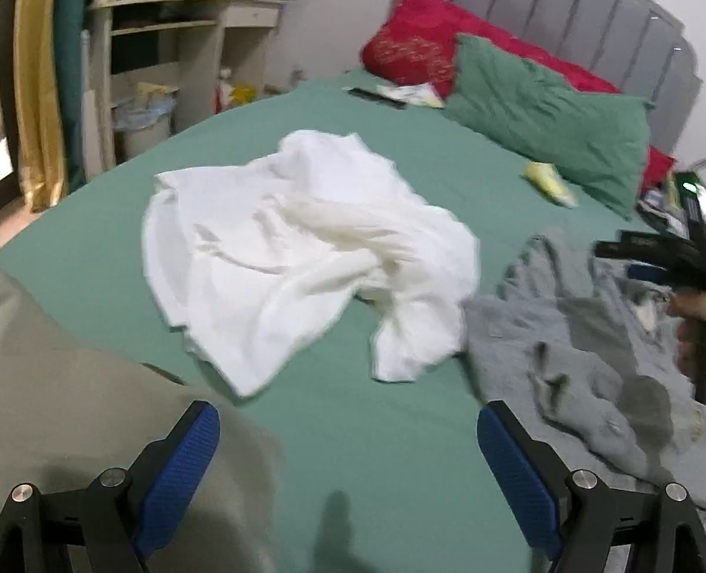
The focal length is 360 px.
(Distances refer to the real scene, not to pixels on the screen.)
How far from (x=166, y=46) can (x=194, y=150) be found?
1.299 metres

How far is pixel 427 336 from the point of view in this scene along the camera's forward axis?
10.93 inches

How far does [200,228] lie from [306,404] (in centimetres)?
19.6

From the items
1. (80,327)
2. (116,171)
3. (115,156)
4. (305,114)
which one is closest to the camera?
(80,327)

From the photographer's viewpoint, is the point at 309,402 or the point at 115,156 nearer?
the point at 309,402

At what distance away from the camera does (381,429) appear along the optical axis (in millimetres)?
234

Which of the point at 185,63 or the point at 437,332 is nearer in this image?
the point at 437,332

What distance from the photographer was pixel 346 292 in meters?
0.307

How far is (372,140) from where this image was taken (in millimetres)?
629

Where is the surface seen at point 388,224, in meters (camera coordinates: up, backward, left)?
(0.055, -0.316, -0.031)

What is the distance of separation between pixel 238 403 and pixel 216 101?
148.6 cm

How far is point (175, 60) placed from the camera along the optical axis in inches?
47.89

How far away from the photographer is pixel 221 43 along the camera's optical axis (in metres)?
1.135

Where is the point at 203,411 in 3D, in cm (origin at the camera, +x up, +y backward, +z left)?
(-3.8, -9.9, 4.5)

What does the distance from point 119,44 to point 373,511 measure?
1617 mm

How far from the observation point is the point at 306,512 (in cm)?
18.1

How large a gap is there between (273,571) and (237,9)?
5.247 ft

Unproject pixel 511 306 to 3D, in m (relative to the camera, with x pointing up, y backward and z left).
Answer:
(-0.018, -0.320, -0.149)

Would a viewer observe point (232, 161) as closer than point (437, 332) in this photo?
No

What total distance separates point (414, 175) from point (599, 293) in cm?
33.2

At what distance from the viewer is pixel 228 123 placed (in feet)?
1.751

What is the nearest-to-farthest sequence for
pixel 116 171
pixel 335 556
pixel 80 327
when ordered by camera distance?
pixel 335 556
pixel 80 327
pixel 116 171

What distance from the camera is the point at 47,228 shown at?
0.282 m
